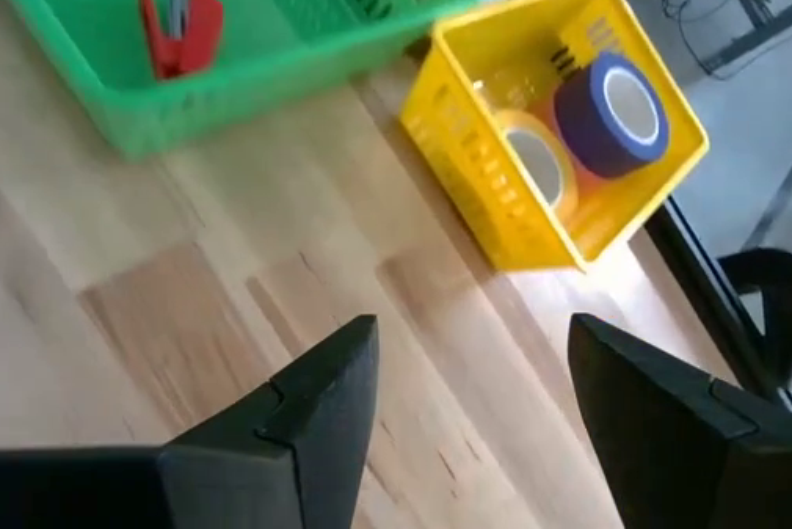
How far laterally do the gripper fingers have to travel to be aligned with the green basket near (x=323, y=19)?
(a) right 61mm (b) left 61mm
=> b
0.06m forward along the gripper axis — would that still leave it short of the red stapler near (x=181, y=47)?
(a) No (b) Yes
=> b
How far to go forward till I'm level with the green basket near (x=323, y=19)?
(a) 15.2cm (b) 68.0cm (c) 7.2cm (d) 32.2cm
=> a
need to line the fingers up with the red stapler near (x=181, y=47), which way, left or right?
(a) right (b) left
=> b
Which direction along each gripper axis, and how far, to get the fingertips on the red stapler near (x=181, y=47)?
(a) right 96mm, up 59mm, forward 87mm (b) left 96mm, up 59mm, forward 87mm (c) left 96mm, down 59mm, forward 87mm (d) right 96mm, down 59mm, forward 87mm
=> b
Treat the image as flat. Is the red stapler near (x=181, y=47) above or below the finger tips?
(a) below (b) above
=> b
